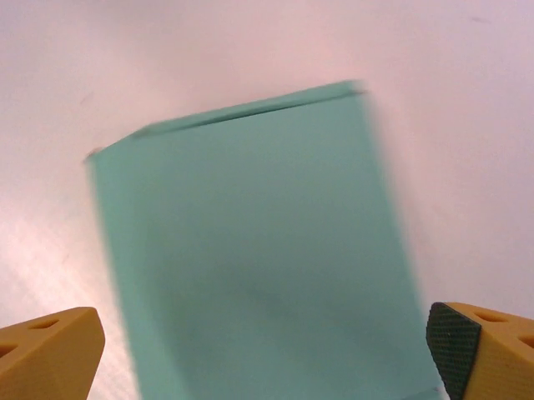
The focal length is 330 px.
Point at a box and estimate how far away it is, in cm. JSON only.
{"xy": [251, 251], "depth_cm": 17.4}
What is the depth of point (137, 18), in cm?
18.1
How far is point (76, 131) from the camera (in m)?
0.17
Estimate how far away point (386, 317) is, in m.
0.18
